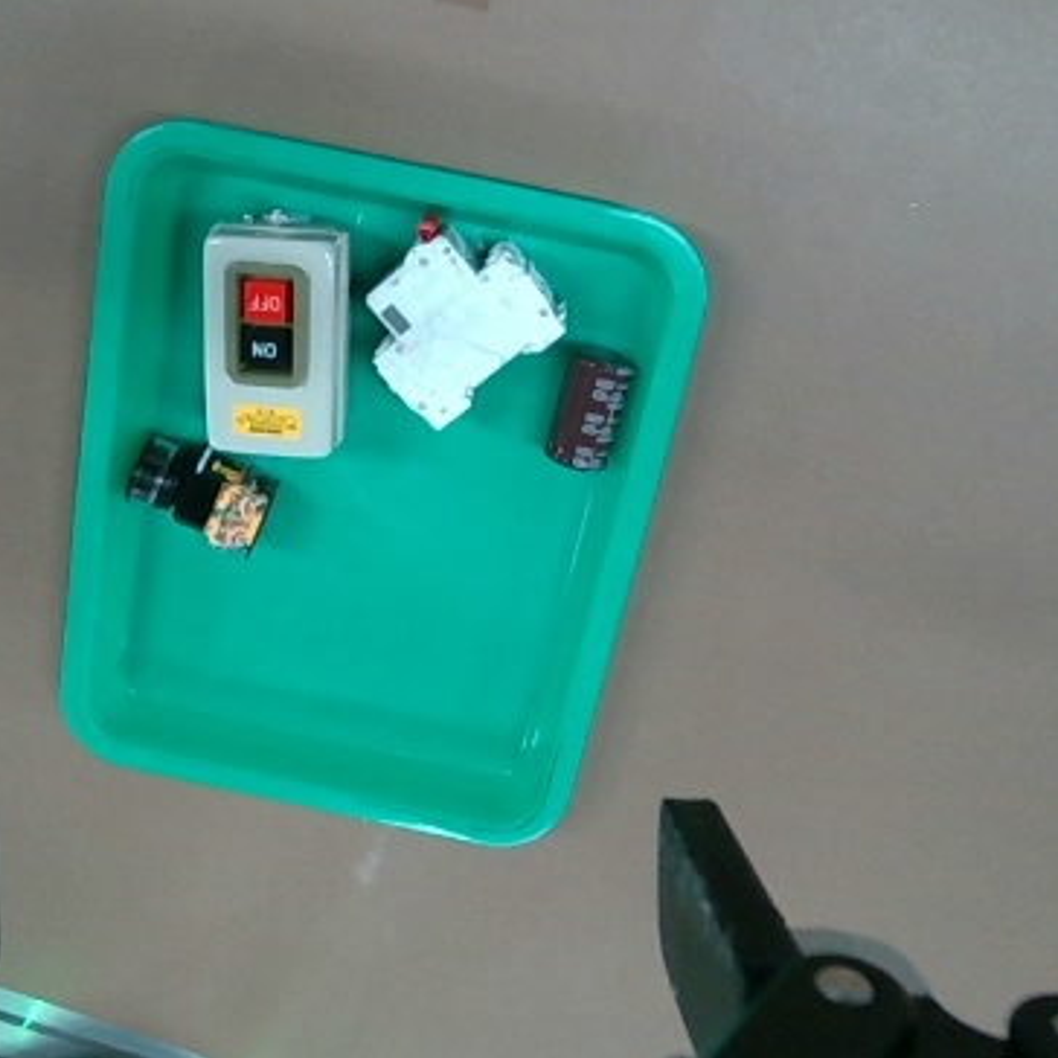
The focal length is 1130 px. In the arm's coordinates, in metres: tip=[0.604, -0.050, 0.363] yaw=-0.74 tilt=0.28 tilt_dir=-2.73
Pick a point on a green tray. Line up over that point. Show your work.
Green tray: pixel (399, 664)
Going straight down, the gripper lands at: (469, 280)
Error right in the image: about -0.038 m
Error up in the image: about -0.209 m
Image right, in the arm's axes = (cos(yaw), sin(yaw)) = (cos(-0.74), sin(-0.74)) = (0.738, -0.674)
Image up, in the arm's axes = (-sin(yaw), cos(yaw)) = (0.674, 0.738)
Move = error right * image right + error up * image up = -0.038 * (0.738, -0.674) + (-0.209) * (0.674, 0.738) = (-0.169, -0.129) m
Target = tip + move = (0.604, -0.050) + (-0.169, -0.129) = (0.435, -0.179) m
Length of the move = sqrt((-0.169)^2 + (-0.129)^2) = 0.213 m
Lined up before moving (within 0.02 m)? 0.213 >= 0.02, so no
